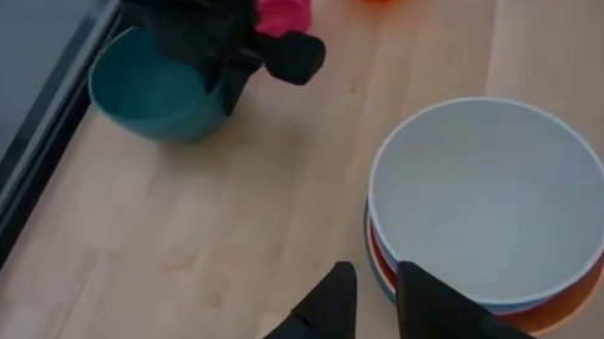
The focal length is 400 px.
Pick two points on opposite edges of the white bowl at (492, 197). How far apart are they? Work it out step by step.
Real span ≈ 14.3 cm
Edge pixels: (385, 142), (601, 253)
Span in pixels = √((601 − 385)² + (253 − 142)²) = 243 px
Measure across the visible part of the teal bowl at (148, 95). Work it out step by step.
Real span ≈ 13.1 cm
Edge pixels: (103, 53), (204, 136)
Span in pixels = √((204 − 103)² + (136 − 53)²) = 131 px
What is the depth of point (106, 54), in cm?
41.3
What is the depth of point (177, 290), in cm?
39.8
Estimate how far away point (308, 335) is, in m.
0.07
